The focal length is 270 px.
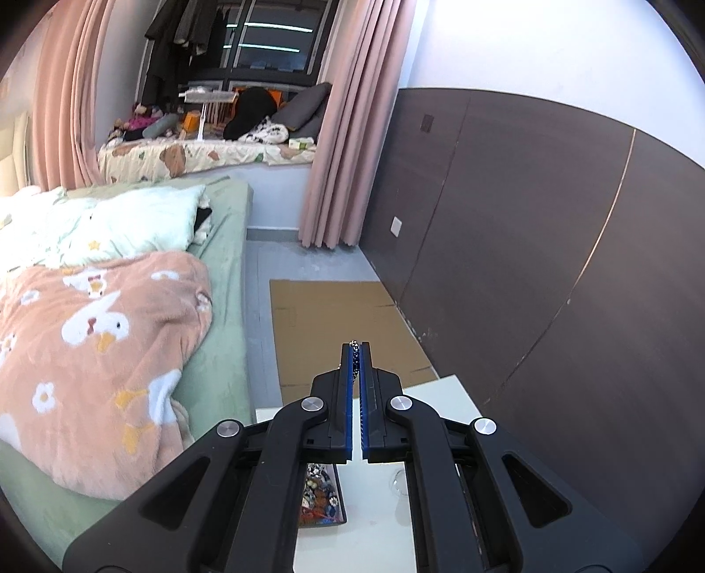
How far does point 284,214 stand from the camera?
1.764m

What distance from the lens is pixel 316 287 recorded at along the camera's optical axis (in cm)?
151.4

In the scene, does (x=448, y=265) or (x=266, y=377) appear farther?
(x=448, y=265)

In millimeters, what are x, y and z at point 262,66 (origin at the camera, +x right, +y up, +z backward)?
(-824, 1971, -1781)

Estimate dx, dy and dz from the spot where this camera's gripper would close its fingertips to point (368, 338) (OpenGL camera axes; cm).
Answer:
(7.3, -23.1, -113.8)

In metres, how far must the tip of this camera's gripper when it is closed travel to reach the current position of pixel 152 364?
0.421

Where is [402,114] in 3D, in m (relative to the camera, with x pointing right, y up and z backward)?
(0.304, 1.025, -1.410)

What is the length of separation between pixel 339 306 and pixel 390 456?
136.2 cm

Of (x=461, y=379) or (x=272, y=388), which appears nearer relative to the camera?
(x=272, y=388)

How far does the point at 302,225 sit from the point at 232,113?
3.922ft

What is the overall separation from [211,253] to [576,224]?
3.656ft

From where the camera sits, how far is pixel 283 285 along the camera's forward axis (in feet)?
4.803

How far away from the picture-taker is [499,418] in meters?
0.796

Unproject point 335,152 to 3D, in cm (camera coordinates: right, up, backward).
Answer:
(-10.3, 75.9, -145.6)

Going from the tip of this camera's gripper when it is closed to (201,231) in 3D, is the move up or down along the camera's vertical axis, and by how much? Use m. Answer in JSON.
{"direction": "up", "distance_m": 0.210}

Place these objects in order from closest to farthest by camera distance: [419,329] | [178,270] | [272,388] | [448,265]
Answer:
[178,270] < [272,388] < [448,265] < [419,329]

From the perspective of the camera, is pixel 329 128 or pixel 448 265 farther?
pixel 329 128

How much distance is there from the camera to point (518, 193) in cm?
76.5

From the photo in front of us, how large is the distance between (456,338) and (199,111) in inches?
76.92

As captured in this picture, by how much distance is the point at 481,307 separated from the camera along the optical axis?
0.942m

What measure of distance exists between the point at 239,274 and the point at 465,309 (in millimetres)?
845

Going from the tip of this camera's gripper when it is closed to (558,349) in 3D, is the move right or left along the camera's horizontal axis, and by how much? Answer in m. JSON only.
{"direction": "right", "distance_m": 0.615}

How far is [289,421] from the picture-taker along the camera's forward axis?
6.9 cm

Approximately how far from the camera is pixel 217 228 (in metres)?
0.912

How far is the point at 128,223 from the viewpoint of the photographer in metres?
0.620

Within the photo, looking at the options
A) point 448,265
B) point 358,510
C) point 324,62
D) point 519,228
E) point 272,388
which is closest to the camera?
point 358,510

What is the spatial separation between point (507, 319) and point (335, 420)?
0.927 meters
